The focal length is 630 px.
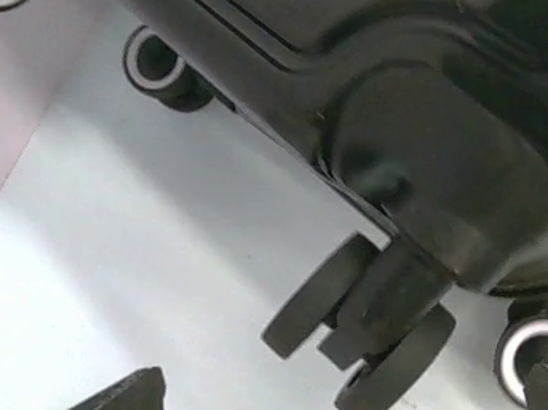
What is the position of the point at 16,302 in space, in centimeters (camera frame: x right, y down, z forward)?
(-21.0, 8.1, 53.6)

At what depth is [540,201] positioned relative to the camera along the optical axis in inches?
7.08

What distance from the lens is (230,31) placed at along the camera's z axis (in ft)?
0.760

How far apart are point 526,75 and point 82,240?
0.409 meters

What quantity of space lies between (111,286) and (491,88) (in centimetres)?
37.7

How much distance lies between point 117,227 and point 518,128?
0.377 metres

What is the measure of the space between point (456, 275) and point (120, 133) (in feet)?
1.215

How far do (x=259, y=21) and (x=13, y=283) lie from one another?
0.399 m

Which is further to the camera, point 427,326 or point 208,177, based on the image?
point 208,177

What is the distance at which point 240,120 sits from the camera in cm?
46.5

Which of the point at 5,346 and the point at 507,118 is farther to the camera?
the point at 5,346

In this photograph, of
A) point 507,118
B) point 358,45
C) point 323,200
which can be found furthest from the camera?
point 323,200

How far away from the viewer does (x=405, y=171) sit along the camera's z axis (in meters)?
0.197

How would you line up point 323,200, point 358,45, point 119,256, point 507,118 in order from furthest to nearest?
point 119,256, point 323,200, point 358,45, point 507,118

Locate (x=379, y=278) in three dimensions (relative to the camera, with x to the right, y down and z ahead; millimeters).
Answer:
(36, 25, 212)

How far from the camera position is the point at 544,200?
0.179m

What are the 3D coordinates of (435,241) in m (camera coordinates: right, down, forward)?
(0.052, 0.012, 0.197)

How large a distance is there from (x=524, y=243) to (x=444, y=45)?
66 mm

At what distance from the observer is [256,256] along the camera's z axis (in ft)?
1.450

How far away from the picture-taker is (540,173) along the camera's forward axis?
0.177 m

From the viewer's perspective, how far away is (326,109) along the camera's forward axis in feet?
0.691

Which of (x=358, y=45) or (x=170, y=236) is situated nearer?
(x=358, y=45)

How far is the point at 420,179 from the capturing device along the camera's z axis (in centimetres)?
19.5
